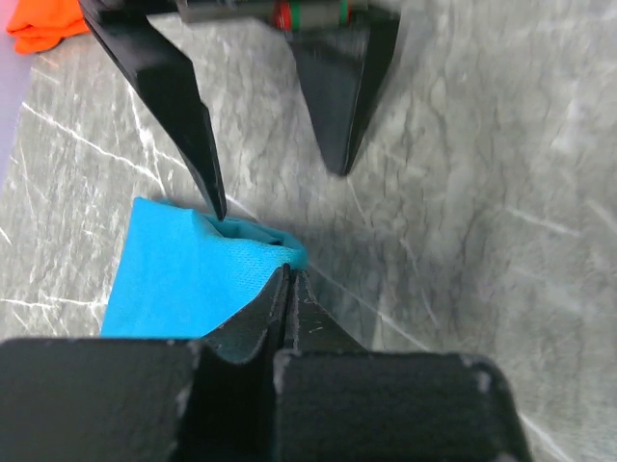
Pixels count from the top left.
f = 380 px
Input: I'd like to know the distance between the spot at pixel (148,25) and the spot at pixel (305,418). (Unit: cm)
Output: Estimated: 17.1 centimetres.
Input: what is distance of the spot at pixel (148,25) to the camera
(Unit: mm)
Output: 153 millimetres.
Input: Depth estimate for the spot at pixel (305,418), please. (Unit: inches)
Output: It's 1.2 inches away.
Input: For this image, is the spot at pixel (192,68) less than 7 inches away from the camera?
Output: Yes.
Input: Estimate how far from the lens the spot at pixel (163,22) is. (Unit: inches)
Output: 13.1 inches from the camera.
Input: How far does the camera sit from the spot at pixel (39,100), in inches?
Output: 17.5 inches or so.
